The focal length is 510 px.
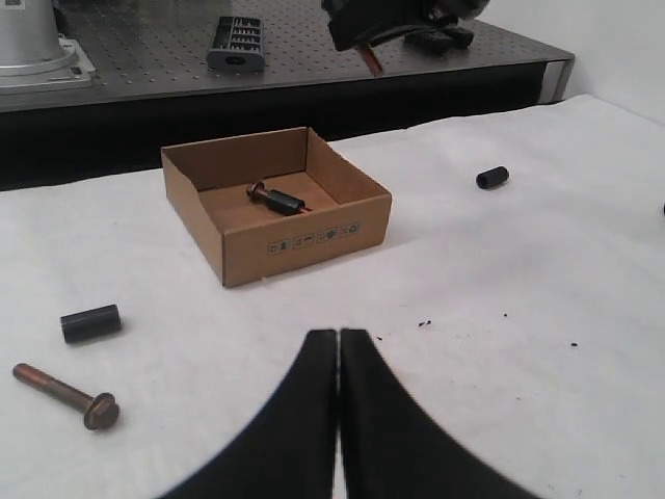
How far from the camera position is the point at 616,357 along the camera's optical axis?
361 millimetres

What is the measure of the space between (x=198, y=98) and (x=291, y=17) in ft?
1.283

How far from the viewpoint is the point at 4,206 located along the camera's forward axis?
0.432m

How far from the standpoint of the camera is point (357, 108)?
0.671 meters

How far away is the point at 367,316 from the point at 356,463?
295 millimetres

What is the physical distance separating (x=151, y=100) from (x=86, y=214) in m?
0.154

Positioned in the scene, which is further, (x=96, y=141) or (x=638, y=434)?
(x=96, y=141)

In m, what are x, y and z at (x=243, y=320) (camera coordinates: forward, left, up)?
(0.352, 0.061, -0.064)

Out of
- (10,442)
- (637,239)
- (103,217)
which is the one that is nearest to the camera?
(10,442)

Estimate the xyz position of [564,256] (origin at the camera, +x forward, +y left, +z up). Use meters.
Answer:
(0.459, -0.206, -0.025)

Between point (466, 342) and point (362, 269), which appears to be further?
point (362, 269)

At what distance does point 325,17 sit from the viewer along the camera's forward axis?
90.4 centimetres

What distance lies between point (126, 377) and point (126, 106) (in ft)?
1.028

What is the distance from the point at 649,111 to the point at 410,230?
1.724ft

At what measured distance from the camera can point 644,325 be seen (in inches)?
15.41

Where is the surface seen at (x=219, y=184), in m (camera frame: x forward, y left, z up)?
(0.487, 0.108, 0.041)

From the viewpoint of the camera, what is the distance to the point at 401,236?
46.1 cm

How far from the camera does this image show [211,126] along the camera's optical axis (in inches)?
22.76

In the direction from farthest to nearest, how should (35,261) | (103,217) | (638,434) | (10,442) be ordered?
(103,217) → (35,261) → (638,434) → (10,442)

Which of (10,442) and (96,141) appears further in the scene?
(96,141)

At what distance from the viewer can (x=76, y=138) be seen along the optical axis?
1.679 ft

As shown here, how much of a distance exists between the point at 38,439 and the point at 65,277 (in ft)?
0.437

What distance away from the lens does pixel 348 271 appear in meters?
0.410
